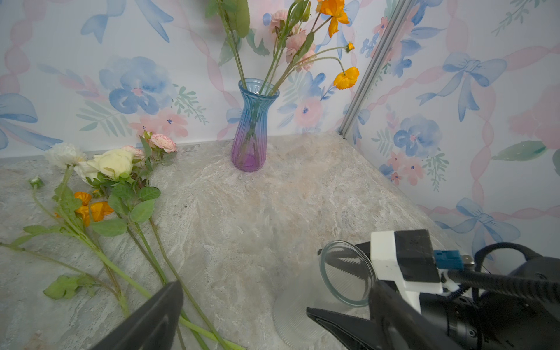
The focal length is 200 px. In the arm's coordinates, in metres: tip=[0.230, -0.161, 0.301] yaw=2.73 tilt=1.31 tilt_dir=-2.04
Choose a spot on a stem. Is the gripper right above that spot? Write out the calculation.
Stem: at (154, 226)
Where the gripper would land: below the image
Offset right in the image ≈ -0.188 m
Offset up in the image ≈ 0.209 m
Image right, in the arm's axes = (cos(yaw), sin(yaw)) = (cos(2.73), sin(2.73)) = (-0.916, 0.400)
Image up, in the arm's axes = (-sin(yaw), cos(yaw)) = (-0.400, -0.916)
Move = offset right × image right + offset up × image up = -0.188 × (-0.916, 0.400) + 0.209 × (-0.400, -0.916) = (0.089, -0.267) m
Target = tip + move = (0.230, -0.161) + (0.089, -0.267) = (0.319, -0.428) m
Distance to move = √(0.089² + (-0.267)²) = 0.281 m
Lined up (within 0.02 m)? 0.281 ≥ 0.02, so no
